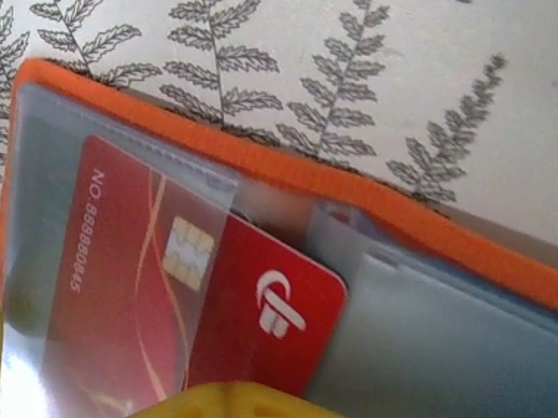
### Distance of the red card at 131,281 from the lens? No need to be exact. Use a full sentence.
The red card at 131,281 appears at a camera distance of 104mm.

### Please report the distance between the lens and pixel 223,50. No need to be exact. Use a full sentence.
Seen from the camera, pixel 223,50 lies at a depth of 96mm.

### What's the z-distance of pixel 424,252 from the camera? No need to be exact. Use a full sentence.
By my estimate, pixel 424,252 is 85mm from the camera.

